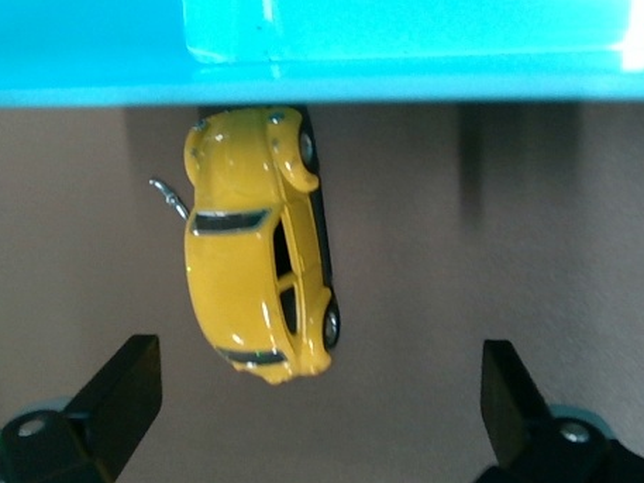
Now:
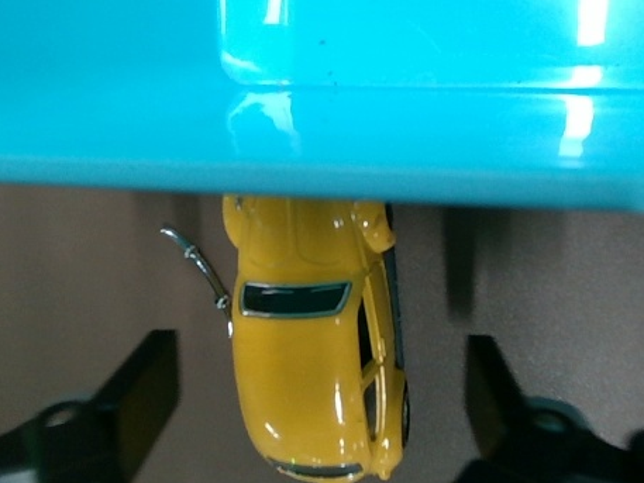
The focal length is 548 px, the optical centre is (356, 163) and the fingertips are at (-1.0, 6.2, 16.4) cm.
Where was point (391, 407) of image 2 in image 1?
[310, 313]
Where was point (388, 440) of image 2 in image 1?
[311, 342]
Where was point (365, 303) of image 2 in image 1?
[284, 225]
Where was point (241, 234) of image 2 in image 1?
[196, 176]
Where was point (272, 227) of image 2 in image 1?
[217, 170]
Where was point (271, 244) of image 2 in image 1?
[216, 183]
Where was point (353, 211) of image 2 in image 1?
[274, 157]
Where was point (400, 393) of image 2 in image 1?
[322, 304]
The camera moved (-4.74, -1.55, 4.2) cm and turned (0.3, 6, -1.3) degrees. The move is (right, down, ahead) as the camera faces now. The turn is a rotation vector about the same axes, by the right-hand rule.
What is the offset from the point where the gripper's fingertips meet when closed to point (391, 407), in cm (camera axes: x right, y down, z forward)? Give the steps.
In image 1: (310, 313)
Lens distortion: small
Corrected for the turn = (310, 313) rotated by (-0.3, -6, 1.3) degrees = (248, 317)
Disparity in x = 248 - 391 = -143 px
Pixels from centre = 248 - 356 = -108 px
Depth = (focal length * move right - pixels from centre * move ahead) / disparity = (548 * (-4.74) - (-108) * 4.2) / (-143) = (-2597.52 - (-453.6)) / (-143) = -2143.92 / (-143) = 15.0 cm
Right of the camera = (x - centre x) * depth / focal length = (391 - 356) * 15.0 / 548 = 1.0 cm
Down from the camera = (y - centre y) * depth / focal length = (407 - 163) * 15.0 / 548 = 6.7 cm
Offset = (right, down, depth) - fingertips = (1.0, 6.7, 15.0) - (-1.0, 6.2, 16.4) = (2.0, 0.5, -1.4) cm
Between the fingers? yes
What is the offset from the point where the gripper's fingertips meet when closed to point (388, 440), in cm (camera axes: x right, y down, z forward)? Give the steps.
In image 1: (311, 342)
Lens distortion: small
Corrected for the turn = (311, 342) rotated by (-0.3, -6, 1.3) degrees = (248, 346)
Disparity in x = 248 - 388 = -140 px
Pixels from centre = 248 - 356 = -108 px
Depth = (focal length * move right - pixels from centre * move ahead) / disparity = (548 * (-4.74) - (-108) * 4.2) / (-140) = (-2597.52 - (-453.6)) / (-140) = -2143.92 / (-140) = 15.3 cm
Right of the camera = (x - centre x) * depth / focal length = (388 - 356) * 15.3 / 548 = 0.9 cm
Down from the camera = (y - centre y) * depth / focal length = (440 - 163) * 15.3 / 548 = 7.7 cm
Offset = (right, down, depth) - fingertips = (0.9, 7.7, 15.3) - (-1.0, 6.2, 16.4) = (1.9, 1.5, -1.1) cm
Between the fingers? maybe
